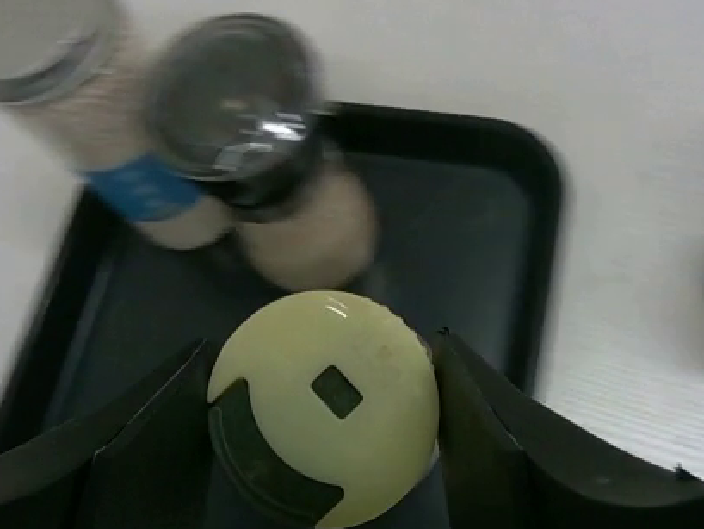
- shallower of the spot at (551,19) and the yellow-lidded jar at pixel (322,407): the yellow-lidded jar at pixel (322,407)
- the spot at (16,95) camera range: 221 millimetres
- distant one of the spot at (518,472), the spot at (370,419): the spot at (370,419)
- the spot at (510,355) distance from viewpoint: 300 millimetres
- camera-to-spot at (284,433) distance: 128 millimetres
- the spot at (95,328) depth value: 343 millimetres
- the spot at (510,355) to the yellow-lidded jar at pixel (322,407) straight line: 188 millimetres
